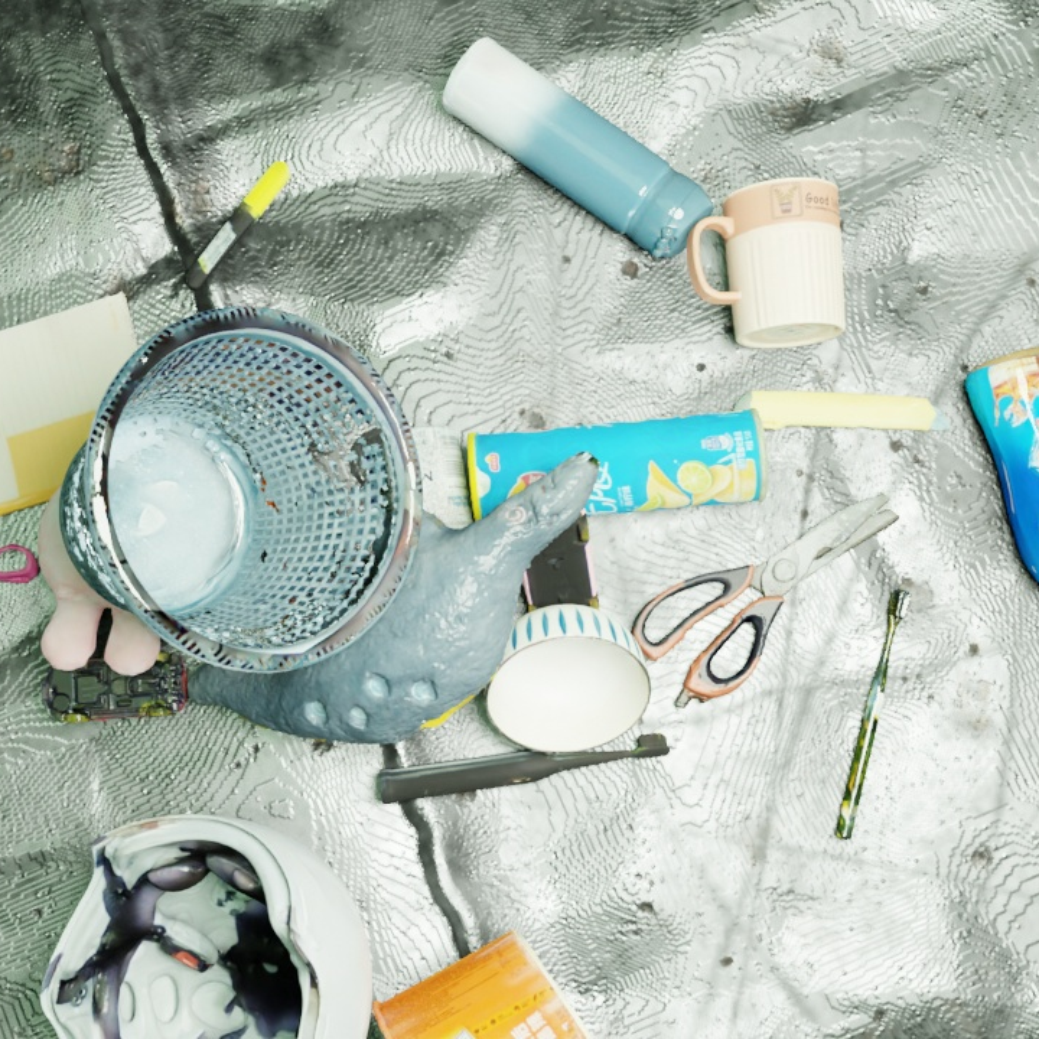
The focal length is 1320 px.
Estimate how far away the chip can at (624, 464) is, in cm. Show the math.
Edges: (469, 479), (761, 456)
Real size across the view ≈ 21.4 cm
Size in pixels = √((761 − 469)² + (479 − 456)²) = 293 px
Depth = focal length × real size ÷ size in pixels = 1320 × 21.4 ÷ 293 = 96.4 cm
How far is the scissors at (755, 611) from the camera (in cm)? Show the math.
Edges: (640, 647), (898, 517)
Real size across the view ≈ 21.2 cm
Size in pixels = √((898 − 640)² + (647 − 517)²) = 289 px
Depth = focal length × real size ÷ size in pixels = 1320 × 21.2 ÷ 289 = 96.8 cm
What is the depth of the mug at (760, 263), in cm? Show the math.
Edges: (766, 181), (765, 348)
Real size across the view ≈ 12.2 cm
Size in pixels = √((766 − 765)² + (348 − 181)²) = 167 px
Depth = focal length × real size ÷ size in pixels = 1320 × 12.2 ÷ 167 = 96.4 cm
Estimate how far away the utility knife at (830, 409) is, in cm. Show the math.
Edges: (739, 409), (938, 410)
Real size across the view ≈ 14.8 cm
Size in pixels = √((938 − 739)² + (410 − 409)²) = 199 px
Depth = focal length × real size ÷ size in pixels = 1320 × 14.8 ÷ 199 = 98.2 cm
